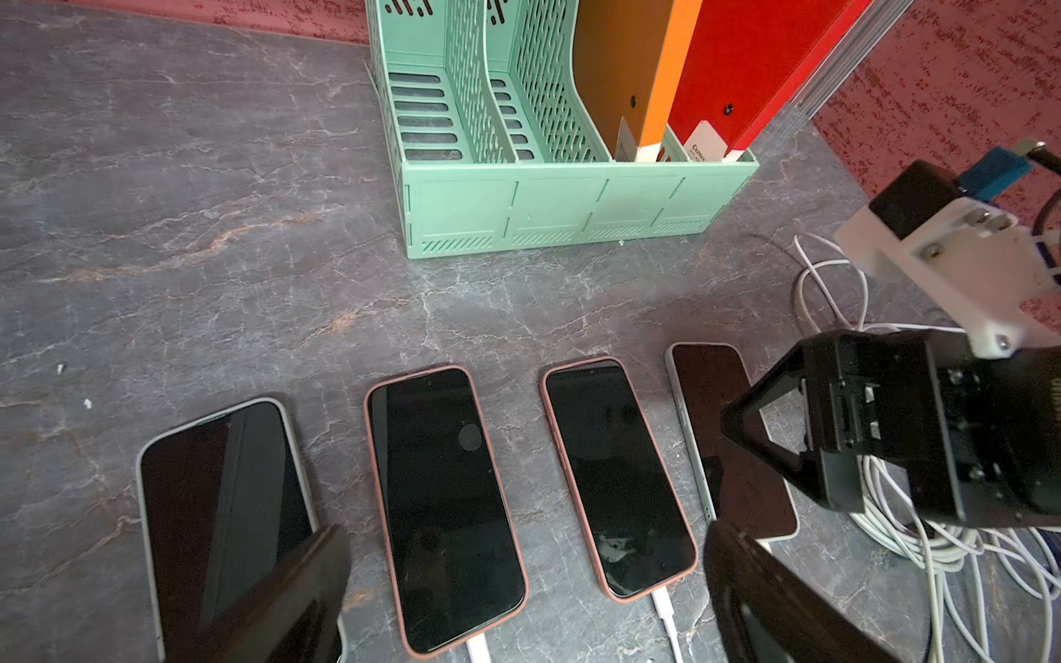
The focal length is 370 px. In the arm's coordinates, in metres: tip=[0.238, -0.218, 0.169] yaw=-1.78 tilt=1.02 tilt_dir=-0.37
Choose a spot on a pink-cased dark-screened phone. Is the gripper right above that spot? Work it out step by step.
Pink-cased dark-screened phone: at (429, 542)
Going straight down, the gripper lands at: (464, 551)
Gap right in the image ~ -0.020 m
Gap up in the image ~ 0.005 m
Image right, in the arm's axes = (cos(yaw), sin(yaw)) = (cos(-1.78), sin(-1.78)) = (-0.208, -0.978)
Image up, in the arm's axes = (-sin(yaw), cos(yaw)) = (0.978, -0.208)
Move = gap right * image right + gap up * image up = -0.020 * (-0.208, -0.978) + 0.005 * (0.978, -0.208) = (0.009, 0.019) m
Goal = tip + move = (0.238, -0.218) + (0.009, 0.019) = (0.247, -0.199) m
Distance to move = sqrt(0.009**2 + 0.019**2) = 0.021 m
Lined up (within 0.02 m)? 0.021 >= 0.02, so no
